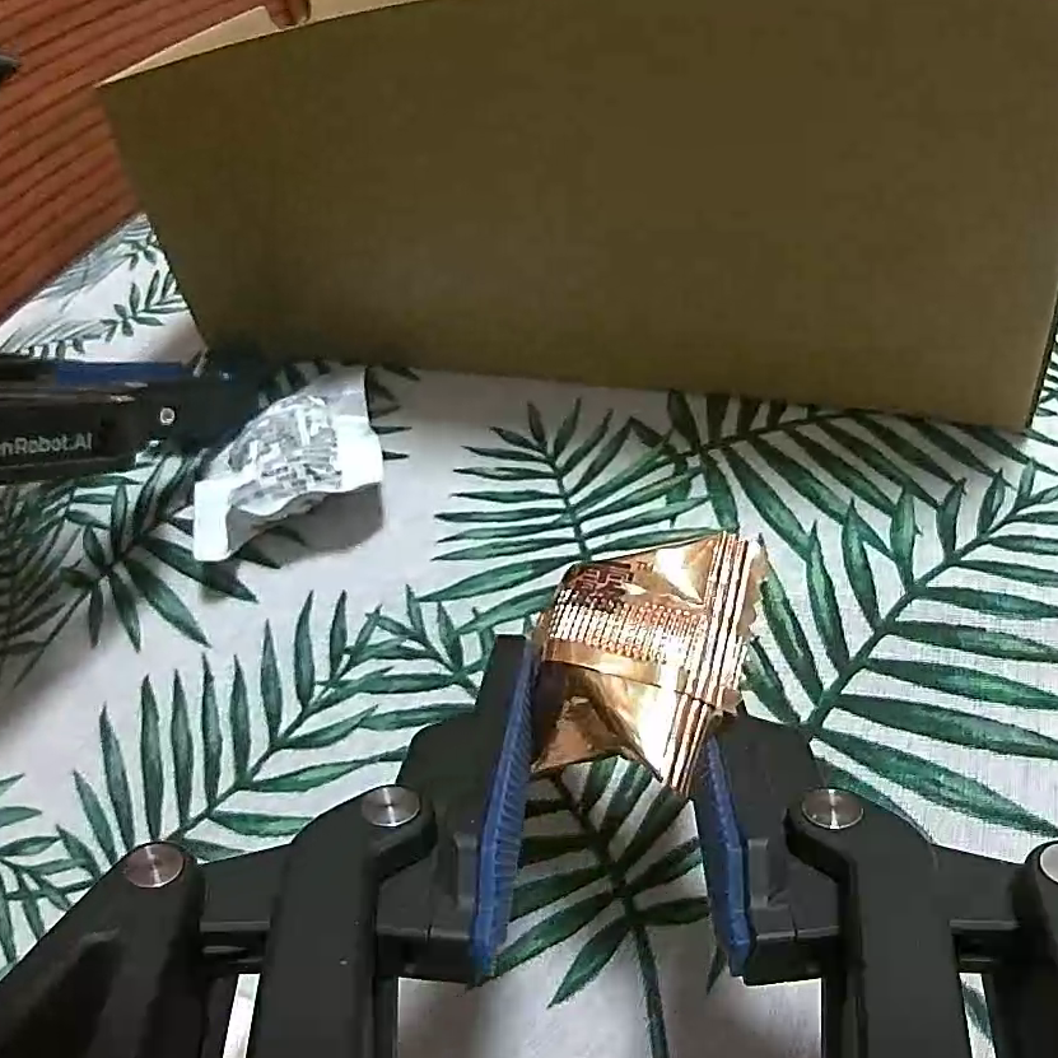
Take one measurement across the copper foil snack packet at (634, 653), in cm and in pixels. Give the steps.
Actual size ≈ 2.8 cm
Endpoints: (533, 640), (742, 668)
Size in the image = √((742 - 533)² + (668 - 640)²) = 211 px
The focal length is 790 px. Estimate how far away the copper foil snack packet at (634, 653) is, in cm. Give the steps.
Depth = focal length × actual size / size in the image = 790 × 2.8 / 211 = 10.5 cm
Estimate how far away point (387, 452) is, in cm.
23.1
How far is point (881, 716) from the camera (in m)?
0.148
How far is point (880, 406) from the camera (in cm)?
21.1
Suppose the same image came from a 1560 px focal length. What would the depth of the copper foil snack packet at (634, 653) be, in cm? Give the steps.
Depth = focal length × actual size / size in the image = 1560 × 2.8 / 211 = 20.7 cm
